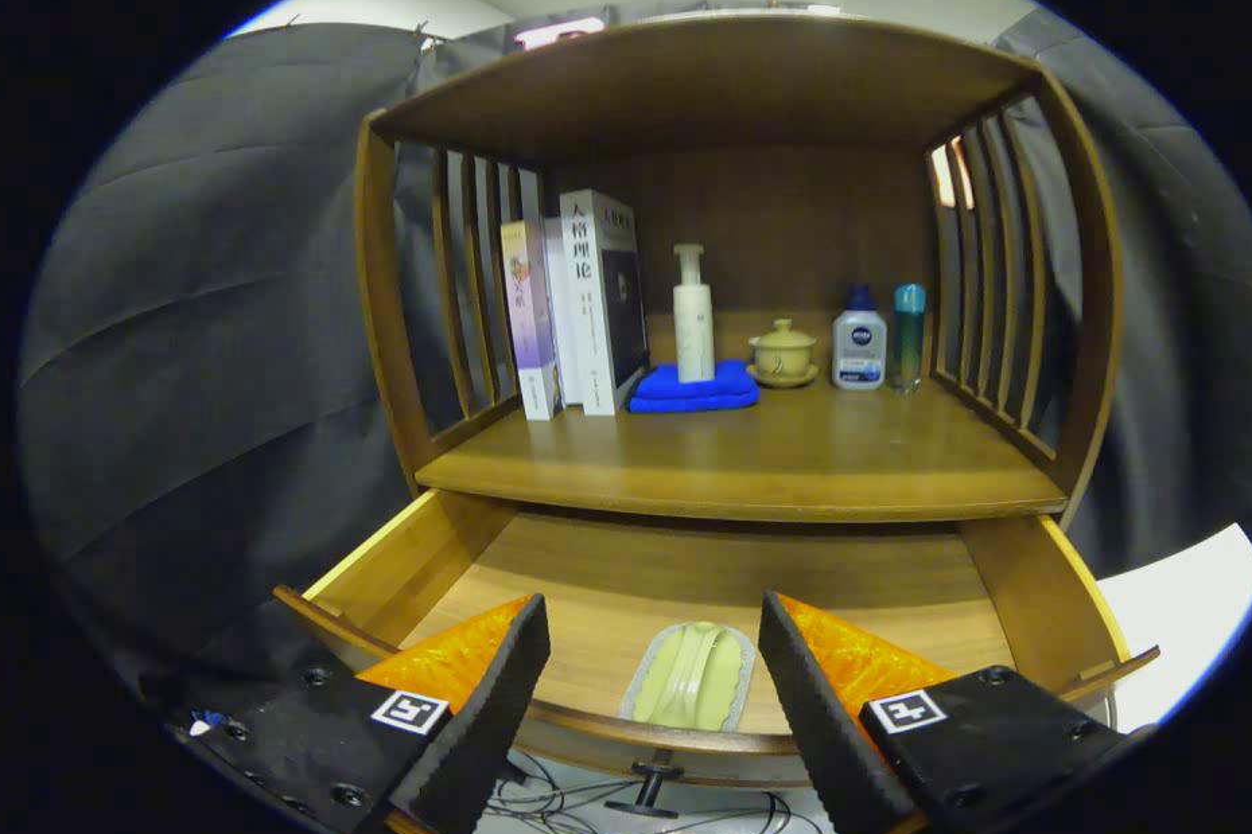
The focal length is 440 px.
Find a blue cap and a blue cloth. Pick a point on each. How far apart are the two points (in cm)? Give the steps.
Blue cap: at (906, 299), depth ≈ 41.4 cm
Blue cloth: at (661, 393), depth ≈ 44.9 cm
Gap across the image ≈ 29.7 cm
Depth gap = 44.9 − 41.4 = 3.5 cm
Total distance = √(gap across the image² + depth gap²) = √(29.7² + 3.5²) = 29.9 cm
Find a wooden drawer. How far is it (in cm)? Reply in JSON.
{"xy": [972, 591], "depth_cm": 28.9}
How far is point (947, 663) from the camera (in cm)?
22.4
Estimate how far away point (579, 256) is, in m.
0.395
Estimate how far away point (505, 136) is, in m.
0.341
